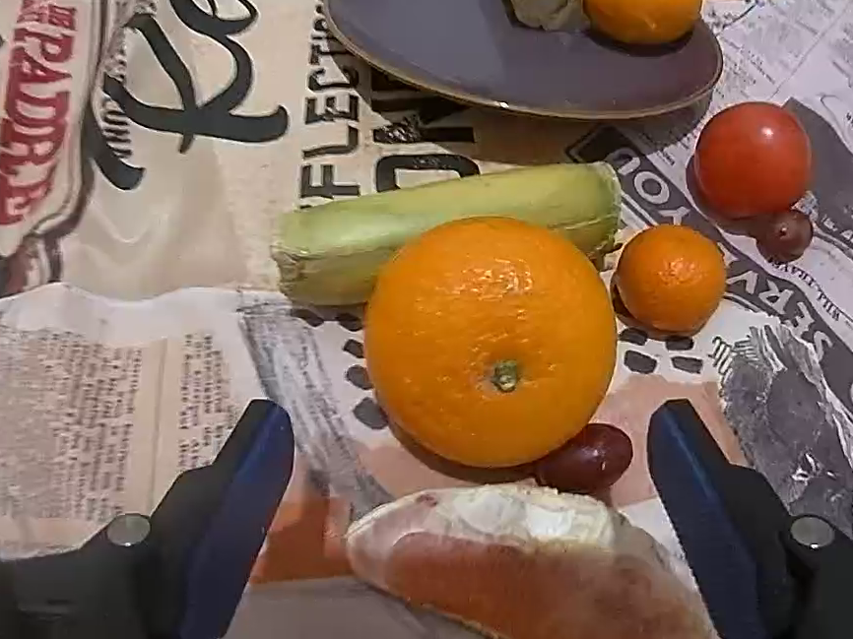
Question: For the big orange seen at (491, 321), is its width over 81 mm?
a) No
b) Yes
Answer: a) No

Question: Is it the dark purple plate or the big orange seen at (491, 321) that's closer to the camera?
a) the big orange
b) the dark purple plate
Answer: a) the big orange

